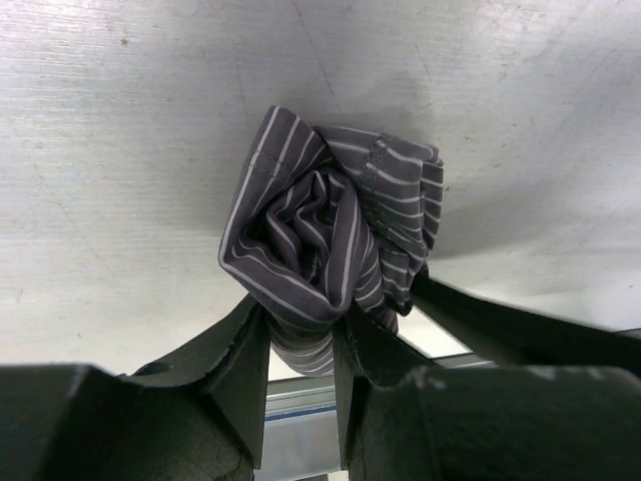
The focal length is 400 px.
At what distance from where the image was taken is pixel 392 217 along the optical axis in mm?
125

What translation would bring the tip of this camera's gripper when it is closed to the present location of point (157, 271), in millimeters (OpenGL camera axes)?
(-60, 7, -10)

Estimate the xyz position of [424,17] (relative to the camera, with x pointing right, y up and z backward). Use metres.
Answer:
(0.027, 0.058, -0.100)

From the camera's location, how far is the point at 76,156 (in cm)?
11.1

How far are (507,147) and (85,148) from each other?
0.14m

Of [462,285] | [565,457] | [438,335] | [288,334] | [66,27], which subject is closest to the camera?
[565,457]

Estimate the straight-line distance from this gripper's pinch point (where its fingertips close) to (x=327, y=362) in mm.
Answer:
29

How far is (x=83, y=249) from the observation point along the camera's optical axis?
5.54 inches

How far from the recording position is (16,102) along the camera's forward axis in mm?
96

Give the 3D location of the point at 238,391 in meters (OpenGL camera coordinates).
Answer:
(-0.017, -0.030, -0.082)

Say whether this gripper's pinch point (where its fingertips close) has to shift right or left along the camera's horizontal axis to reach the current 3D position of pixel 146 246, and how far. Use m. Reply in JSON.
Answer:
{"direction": "left", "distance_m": 0.059}

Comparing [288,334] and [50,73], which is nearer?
[50,73]

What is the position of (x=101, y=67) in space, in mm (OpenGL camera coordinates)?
(-52, 42, -93)

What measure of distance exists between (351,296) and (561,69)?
9.6 cm

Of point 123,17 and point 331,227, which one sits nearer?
point 123,17

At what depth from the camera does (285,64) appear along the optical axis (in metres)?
0.10

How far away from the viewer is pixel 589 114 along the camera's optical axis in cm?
13.9

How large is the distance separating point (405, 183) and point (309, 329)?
1.95 inches

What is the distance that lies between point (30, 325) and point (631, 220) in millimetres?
302

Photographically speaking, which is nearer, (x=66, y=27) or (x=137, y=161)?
(x=66, y=27)

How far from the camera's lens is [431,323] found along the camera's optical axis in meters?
0.27

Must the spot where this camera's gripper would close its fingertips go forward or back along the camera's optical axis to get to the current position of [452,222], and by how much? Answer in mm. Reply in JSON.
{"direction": "forward", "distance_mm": 26}

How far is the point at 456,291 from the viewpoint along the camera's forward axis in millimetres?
147

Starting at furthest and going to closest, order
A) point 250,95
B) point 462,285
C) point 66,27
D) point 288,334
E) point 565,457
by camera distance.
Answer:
point 462,285
point 288,334
point 250,95
point 66,27
point 565,457

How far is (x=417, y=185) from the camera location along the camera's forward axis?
0.11 m

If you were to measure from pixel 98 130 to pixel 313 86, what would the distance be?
6.0 cm
